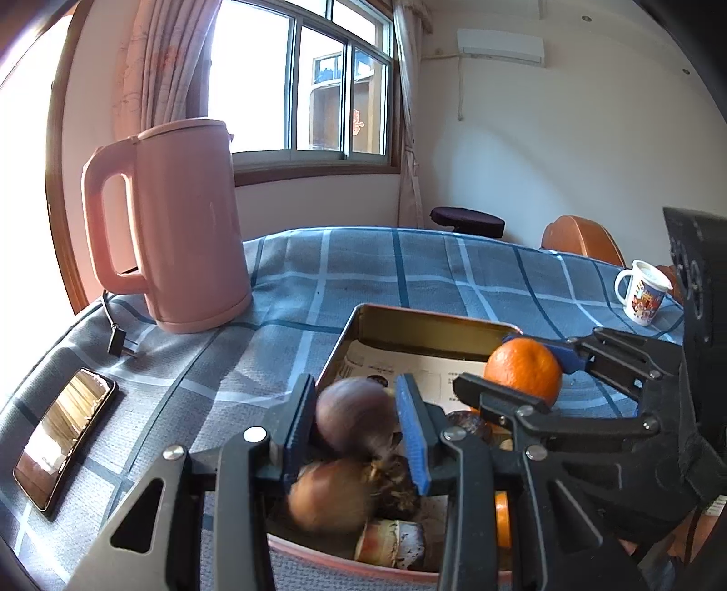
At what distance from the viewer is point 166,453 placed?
0.201 feet

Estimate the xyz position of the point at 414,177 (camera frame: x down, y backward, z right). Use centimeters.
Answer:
(-114.3, -215.4, 50.4)

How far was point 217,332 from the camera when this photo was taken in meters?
0.271

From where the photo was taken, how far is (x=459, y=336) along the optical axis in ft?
0.774

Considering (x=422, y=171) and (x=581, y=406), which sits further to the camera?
(x=422, y=171)

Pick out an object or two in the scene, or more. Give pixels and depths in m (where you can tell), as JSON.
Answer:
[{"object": "printed mug", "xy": [642, 291]}, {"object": "round purple fruit", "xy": [355, 416], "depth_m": 0.135}, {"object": "pink kettle", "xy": [177, 227], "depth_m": 0.229}, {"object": "phone", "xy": [63, 436]}]

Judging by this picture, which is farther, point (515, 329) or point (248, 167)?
point (248, 167)

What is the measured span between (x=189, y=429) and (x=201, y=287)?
0.158 metres

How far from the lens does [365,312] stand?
0.242m

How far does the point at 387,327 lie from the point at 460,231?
76.07 inches

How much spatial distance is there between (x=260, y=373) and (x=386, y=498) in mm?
151

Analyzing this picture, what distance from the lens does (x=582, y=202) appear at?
1636 millimetres

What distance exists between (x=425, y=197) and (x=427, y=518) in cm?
267.3

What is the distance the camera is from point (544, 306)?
0.333 metres

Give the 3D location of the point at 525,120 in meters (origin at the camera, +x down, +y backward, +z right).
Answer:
(-1.609, -1.596, 1.441)

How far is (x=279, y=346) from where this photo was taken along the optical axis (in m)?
0.255

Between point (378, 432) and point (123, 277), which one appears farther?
point (123, 277)

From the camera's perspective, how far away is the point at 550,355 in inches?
4.78
